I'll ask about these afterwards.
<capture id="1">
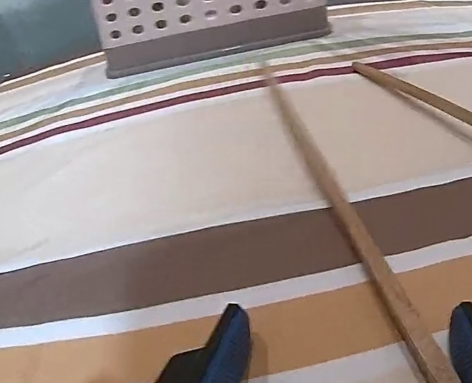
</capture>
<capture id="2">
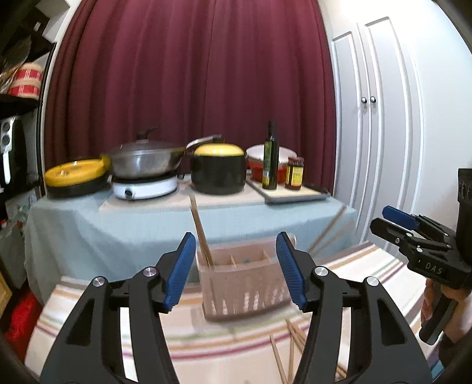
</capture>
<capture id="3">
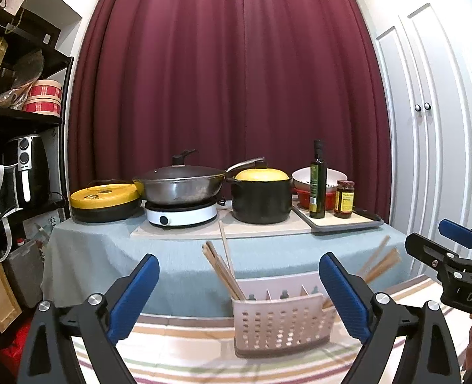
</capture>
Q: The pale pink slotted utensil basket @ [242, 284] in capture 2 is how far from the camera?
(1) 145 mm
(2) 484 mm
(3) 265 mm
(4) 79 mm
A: (3) 265 mm
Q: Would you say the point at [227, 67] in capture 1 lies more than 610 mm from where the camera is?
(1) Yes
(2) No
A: (2) No
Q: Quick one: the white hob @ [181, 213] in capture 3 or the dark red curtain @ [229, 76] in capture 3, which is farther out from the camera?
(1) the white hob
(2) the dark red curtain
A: (2) the dark red curtain
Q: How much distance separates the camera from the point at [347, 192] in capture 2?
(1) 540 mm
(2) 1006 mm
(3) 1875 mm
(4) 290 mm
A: (2) 1006 mm
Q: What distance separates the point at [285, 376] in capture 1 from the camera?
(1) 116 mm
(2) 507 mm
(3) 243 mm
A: (1) 116 mm
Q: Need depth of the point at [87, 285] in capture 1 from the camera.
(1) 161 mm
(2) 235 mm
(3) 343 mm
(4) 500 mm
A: (1) 161 mm
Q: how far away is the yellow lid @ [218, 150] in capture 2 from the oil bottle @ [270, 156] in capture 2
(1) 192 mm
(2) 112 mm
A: (1) 192 mm
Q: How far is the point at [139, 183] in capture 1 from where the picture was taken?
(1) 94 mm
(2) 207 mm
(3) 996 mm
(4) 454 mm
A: (2) 207 mm
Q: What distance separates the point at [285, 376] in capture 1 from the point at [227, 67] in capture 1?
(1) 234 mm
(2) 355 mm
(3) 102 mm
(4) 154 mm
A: (1) 234 mm
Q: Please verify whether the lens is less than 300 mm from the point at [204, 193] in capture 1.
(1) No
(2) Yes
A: (2) Yes
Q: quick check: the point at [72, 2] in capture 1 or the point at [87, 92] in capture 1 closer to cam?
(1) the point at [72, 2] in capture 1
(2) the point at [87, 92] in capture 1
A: (2) the point at [87, 92] in capture 1
